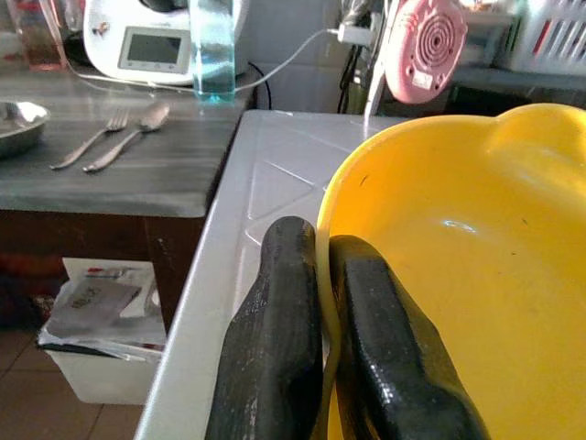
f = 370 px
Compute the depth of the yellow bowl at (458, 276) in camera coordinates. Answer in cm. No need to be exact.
The estimated depth of the yellow bowl at (458, 276) from the camera is 15 cm.
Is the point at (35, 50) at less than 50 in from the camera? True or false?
true
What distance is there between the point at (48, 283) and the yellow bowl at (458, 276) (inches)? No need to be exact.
The Euclidean distance from the point at (48, 283) to the yellow bowl at (458, 276) measures 45 in.
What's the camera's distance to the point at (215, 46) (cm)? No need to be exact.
Looking through the camera, the point at (215, 46) is about 58 cm away.
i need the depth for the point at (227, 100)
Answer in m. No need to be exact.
From where the picture was taken, the point at (227, 100) is about 0.62 m away.
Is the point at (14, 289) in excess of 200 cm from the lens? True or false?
false
